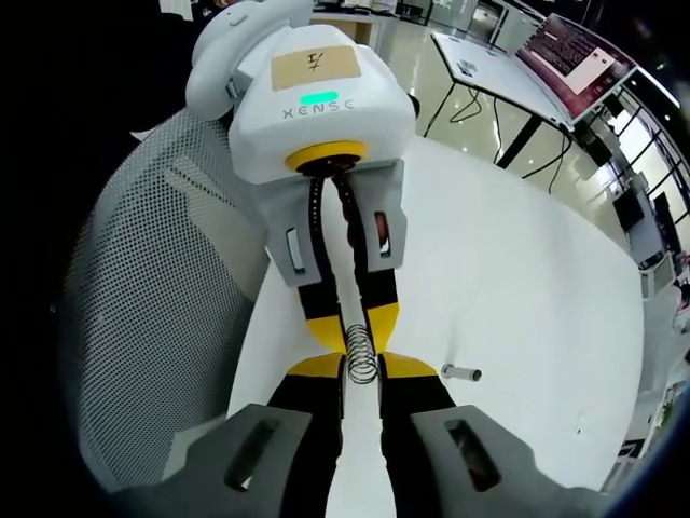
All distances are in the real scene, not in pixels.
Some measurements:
[request] Straight-line distance, the spot at pixel (367, 245) to the spot at pixel (480, 142)? Reply in plain English.
[reply] It's about 176 cm.
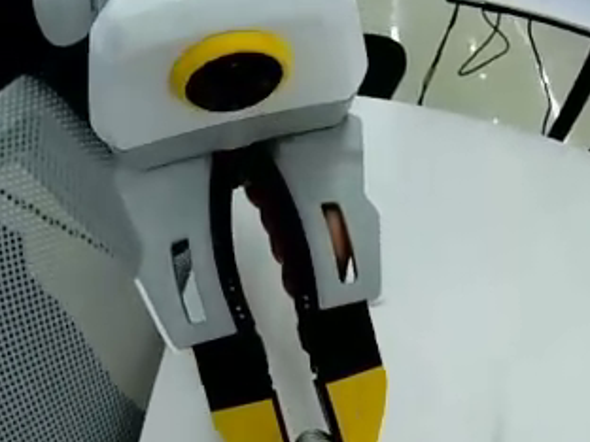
[request] Straight-line distance, the spot at pixel (426, 180) to the spot at pixel (282, 340)? Reply in plain English.
[reply] It's about 19 cm.
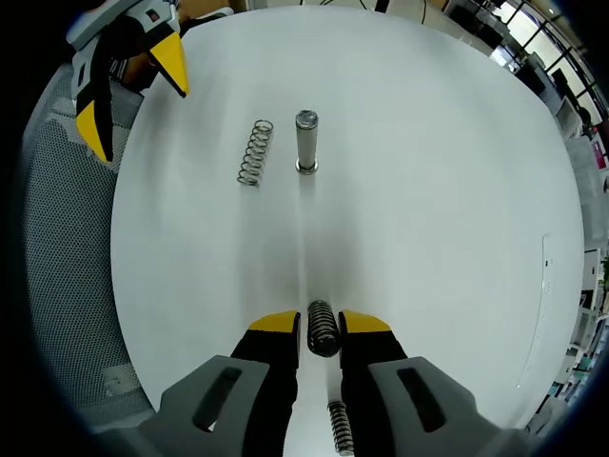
[request] Straight-line distance, the spot at pixel (322, 282) to the spot at pixel (232, 364)? Reply in plain English.
[reply] It's about 9 cm.
